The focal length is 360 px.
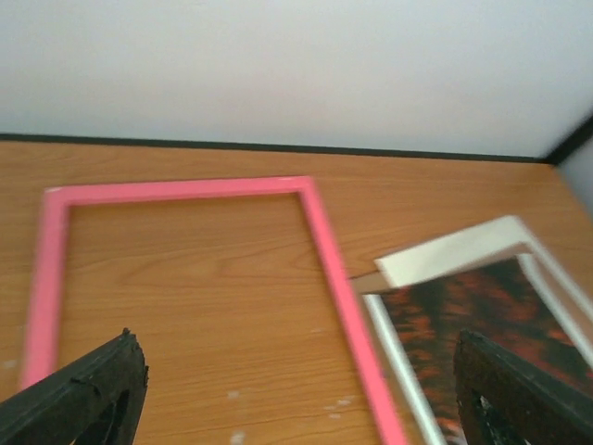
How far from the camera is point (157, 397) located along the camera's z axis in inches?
13.51

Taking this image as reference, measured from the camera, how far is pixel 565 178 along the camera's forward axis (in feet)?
2.382

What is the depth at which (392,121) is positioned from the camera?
61.7cm

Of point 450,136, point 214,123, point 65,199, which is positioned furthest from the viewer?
point 450,136

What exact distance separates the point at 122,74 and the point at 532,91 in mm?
649

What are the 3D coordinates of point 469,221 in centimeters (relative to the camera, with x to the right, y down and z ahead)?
(28.3, -0.4, 58.2)

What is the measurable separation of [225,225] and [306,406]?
0.234m

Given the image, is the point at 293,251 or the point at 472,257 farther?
the point at 472,257

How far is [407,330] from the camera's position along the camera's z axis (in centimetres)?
44.1

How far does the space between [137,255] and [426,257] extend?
15.10 inches

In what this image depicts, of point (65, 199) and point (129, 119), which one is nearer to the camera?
point (65, 199)

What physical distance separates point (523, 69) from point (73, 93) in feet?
2.190

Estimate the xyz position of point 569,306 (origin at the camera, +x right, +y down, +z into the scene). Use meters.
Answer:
(0.403, 0.121, 0.524)

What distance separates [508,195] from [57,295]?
0.695m

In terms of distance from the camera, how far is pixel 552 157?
0.773 meters

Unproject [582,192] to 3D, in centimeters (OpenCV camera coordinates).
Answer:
(59.5, -6.4, 73.8)

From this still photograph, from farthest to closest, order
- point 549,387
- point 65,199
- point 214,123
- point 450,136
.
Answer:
point 450,136, point 214,123, point 65,199, point 549,387

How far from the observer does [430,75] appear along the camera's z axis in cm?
55.2

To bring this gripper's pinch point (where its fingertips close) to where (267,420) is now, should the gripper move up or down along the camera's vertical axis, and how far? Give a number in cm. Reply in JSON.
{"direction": "down", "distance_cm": 15.8}

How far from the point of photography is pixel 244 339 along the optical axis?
39.3 centimetres

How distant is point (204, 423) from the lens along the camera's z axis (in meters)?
0.339

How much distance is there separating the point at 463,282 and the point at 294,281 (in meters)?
0.244

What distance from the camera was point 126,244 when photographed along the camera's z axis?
425mm

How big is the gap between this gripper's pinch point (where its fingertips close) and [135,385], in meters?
0.042

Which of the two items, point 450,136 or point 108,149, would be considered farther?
point 450,136

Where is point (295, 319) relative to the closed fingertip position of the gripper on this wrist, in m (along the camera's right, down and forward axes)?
(0.001, 0.076, 0.325)

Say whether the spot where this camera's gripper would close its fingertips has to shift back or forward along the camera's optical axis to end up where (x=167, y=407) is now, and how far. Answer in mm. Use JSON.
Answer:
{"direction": "forward", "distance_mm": 245}
